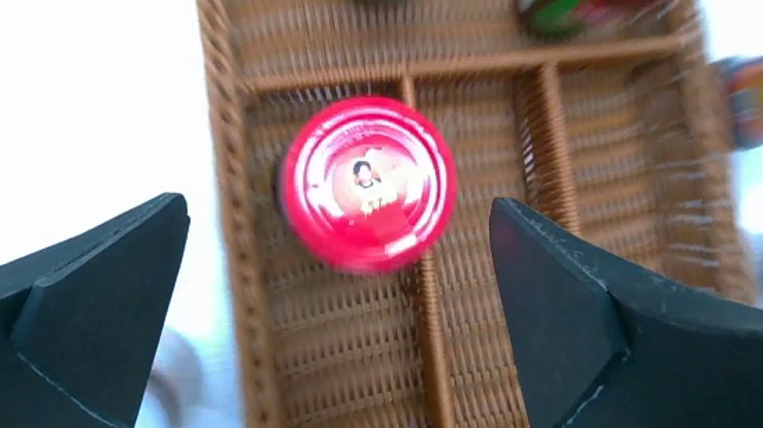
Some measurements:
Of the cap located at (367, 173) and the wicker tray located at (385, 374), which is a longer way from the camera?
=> The wicker tray
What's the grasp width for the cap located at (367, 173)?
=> About 2.6 inches
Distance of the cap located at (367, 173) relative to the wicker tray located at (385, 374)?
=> About 7.3 inches
